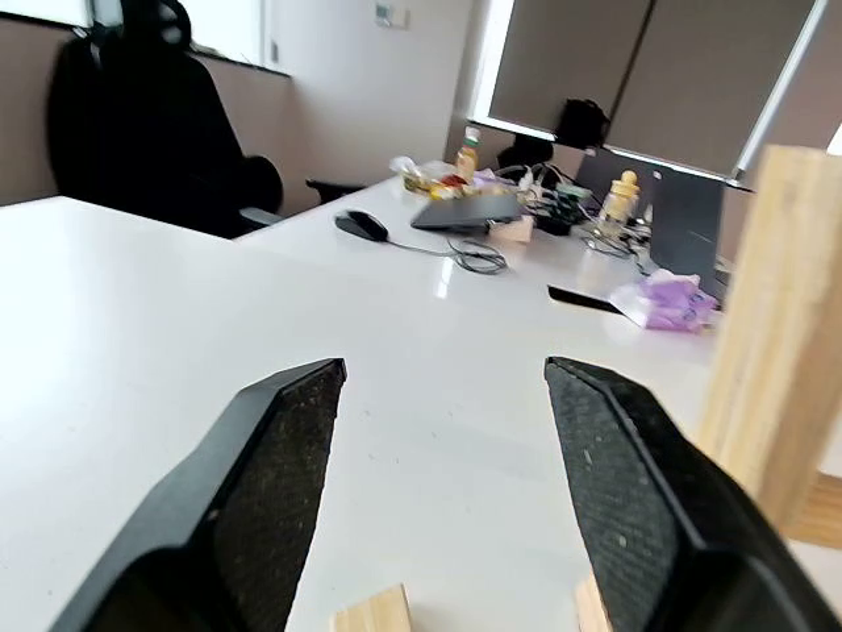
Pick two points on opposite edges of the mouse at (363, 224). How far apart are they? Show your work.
Real size ~ 9.4 cm
Endpoints: (336, 215), (388, 233)
Size in pixels = sqrt((388 - 336)**2 + (233 - 215)**2) = 55 px
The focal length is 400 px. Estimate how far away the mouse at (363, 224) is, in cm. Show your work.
Depth = focal length * real size / size in pixels = 400 * 9.4 / 55 = 68.4 cm
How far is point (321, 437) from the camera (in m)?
0.087
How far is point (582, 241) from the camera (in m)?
1.084
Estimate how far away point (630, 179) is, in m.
1.133
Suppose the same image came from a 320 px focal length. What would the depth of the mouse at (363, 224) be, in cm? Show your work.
Depth = focal length * real size / size in pixels = 320 * 9.4 / 55 = 54.7 cm
